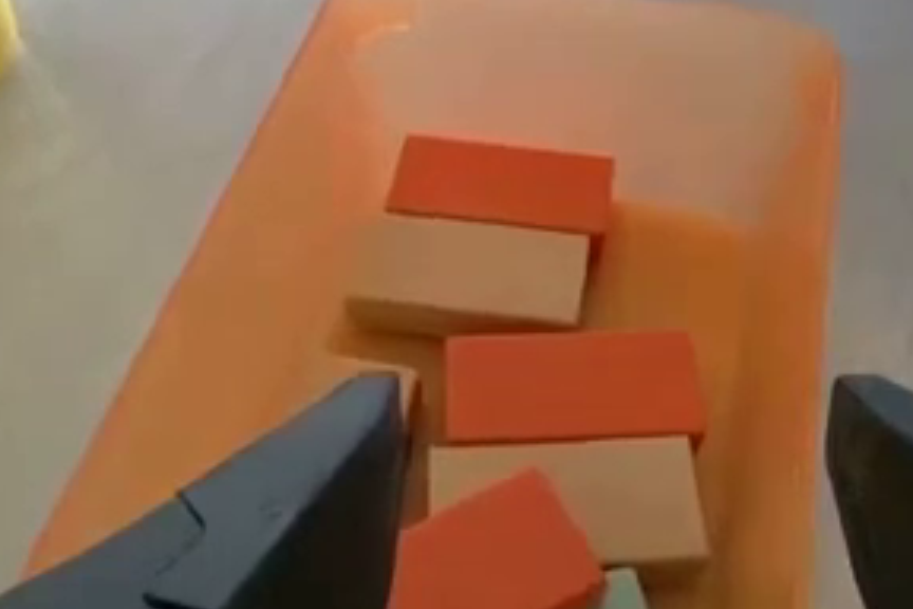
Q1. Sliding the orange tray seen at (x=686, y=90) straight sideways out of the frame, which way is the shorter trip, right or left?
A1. Right

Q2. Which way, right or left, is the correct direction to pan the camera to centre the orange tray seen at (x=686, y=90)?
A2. Right

